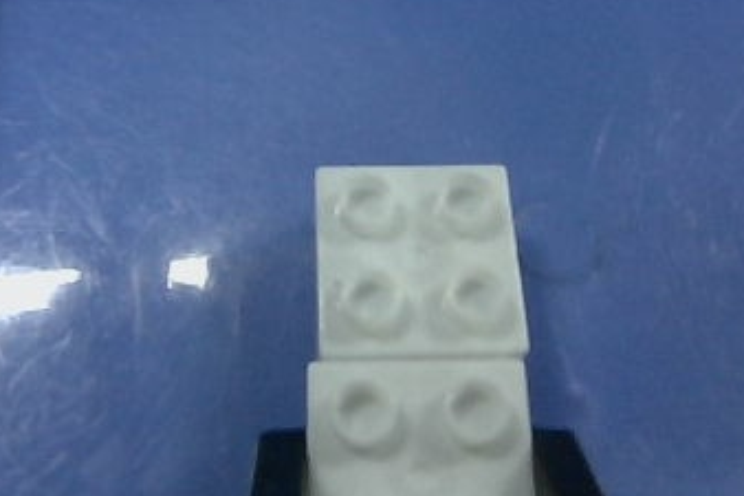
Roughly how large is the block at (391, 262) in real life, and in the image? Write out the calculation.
True size ≈ 3.1 cm
Edge pixels: (318, 264), (517, 260)
Size in pixels = sqrt((517 - 318)^2 + (264 - 260)^2) = 199 px
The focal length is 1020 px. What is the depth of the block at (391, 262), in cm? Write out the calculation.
Depth = focal length * true size / size in pixels = 1020 * 3.1 / 199 = 15.9 cm
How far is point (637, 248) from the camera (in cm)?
18.4
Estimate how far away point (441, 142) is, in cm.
19.3
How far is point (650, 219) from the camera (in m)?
0.187
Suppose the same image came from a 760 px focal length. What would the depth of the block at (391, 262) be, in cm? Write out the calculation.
Depth = focal length * true size / size in pixels = 760 * 3.1 / 199 = 11.8 cm
